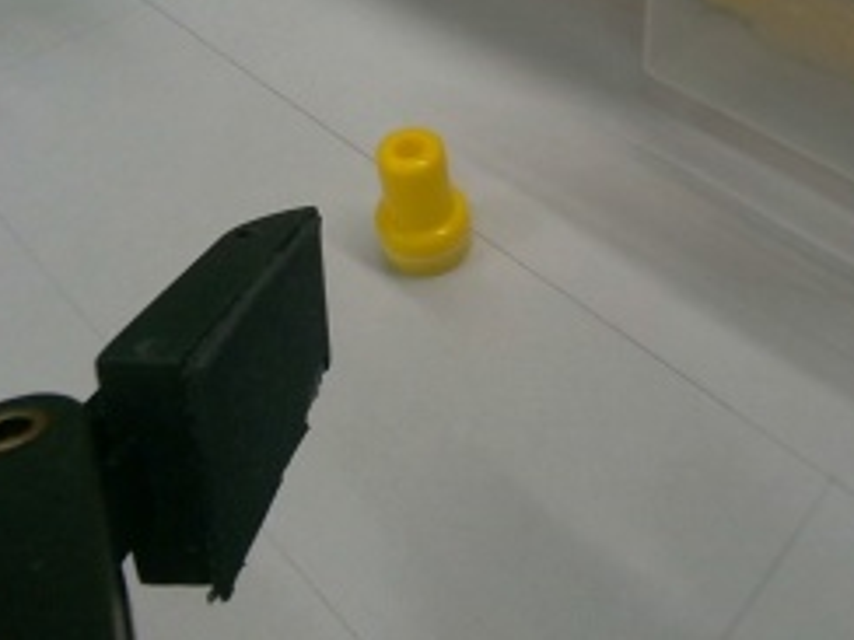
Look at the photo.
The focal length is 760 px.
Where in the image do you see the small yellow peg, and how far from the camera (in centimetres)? (x=421, y=204), 19.6cm
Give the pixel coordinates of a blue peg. I can't see the blue peg here.
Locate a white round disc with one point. I don't see a white round disc.
